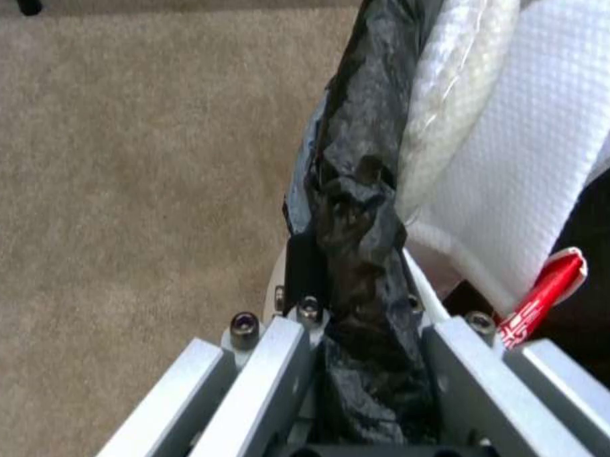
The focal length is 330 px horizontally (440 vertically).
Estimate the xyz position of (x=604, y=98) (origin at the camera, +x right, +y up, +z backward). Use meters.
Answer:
(0.114, 0.037, -0.122)

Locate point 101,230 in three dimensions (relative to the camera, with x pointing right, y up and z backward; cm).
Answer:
(-24.0, -0.2, -38.5)

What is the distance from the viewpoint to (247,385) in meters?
0.07

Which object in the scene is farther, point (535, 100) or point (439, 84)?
point (535, 100)

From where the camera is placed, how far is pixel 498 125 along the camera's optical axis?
0.15m

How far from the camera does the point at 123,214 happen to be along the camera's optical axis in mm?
396

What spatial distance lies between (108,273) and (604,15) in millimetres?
430

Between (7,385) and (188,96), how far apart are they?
1.054ft

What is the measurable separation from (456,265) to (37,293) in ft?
1.36

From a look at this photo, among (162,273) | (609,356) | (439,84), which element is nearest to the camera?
(439,84)

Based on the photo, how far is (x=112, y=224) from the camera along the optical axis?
39.0 centimetres

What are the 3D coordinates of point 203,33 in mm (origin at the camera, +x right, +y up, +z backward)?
(-158, 228, -507)

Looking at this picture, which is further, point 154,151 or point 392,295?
point 154,151

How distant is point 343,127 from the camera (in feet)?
0.32

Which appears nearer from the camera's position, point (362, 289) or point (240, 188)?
point (362, 289)

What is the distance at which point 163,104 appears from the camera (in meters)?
0.45

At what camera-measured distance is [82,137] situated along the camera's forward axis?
0.42 m

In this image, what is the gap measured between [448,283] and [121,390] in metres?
0.33

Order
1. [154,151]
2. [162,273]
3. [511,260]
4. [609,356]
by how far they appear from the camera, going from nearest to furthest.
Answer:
[511,260] < [609,356] < [162,273] < [154,151]

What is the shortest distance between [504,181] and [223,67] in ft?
1.42

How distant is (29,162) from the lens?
15.56 inches

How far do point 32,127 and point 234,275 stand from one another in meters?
0.29

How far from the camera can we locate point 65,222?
0.38 m
